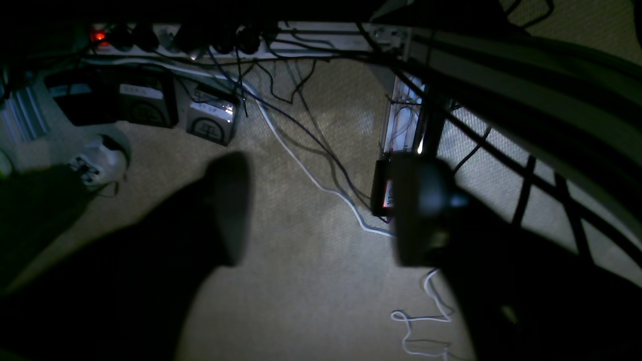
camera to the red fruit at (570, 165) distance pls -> I can't spot any red fruit.
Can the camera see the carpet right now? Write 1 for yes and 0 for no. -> 1
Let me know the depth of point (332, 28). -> approximately 416 mm
